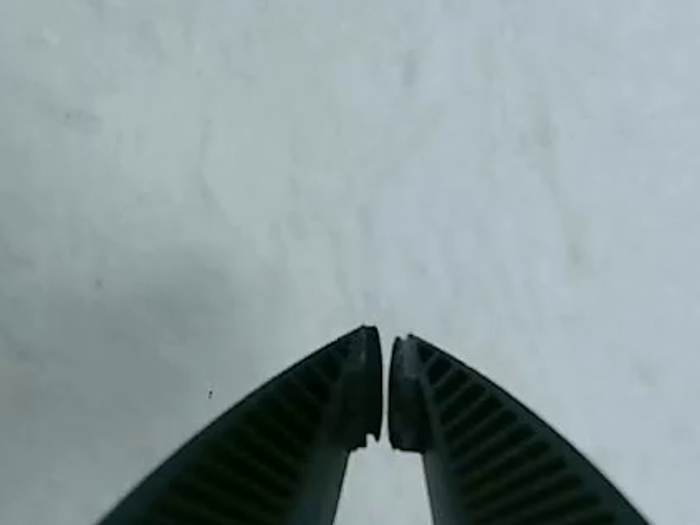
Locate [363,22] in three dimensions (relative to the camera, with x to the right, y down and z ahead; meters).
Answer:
(0.004, -0.069, 0.217)

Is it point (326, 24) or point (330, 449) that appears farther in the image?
point (326, 24)

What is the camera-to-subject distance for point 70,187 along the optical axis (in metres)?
0.216

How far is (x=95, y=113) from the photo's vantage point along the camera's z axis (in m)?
0.219

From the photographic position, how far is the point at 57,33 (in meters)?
0.222

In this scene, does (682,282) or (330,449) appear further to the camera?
(682,282)

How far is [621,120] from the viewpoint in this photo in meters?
0.208

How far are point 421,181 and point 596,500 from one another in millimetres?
131

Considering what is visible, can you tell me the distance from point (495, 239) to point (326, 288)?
4.9 cm

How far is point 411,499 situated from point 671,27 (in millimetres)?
153

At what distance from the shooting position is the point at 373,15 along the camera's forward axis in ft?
0.712

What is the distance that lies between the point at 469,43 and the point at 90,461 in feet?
0.508

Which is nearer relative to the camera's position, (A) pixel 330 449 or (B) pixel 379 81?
(A) pixel 330 449

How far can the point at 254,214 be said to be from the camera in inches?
8.34

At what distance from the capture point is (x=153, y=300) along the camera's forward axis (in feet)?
0.691

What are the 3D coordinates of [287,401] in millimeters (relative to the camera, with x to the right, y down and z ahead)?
(-10, 21, 117)

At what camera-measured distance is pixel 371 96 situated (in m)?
0.214

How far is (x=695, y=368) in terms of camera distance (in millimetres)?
198

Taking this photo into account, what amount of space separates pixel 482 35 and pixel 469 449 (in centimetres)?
14.5

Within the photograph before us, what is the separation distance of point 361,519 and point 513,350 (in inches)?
2.39

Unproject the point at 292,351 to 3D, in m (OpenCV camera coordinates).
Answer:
(-0.016, 0.024, 0.206)
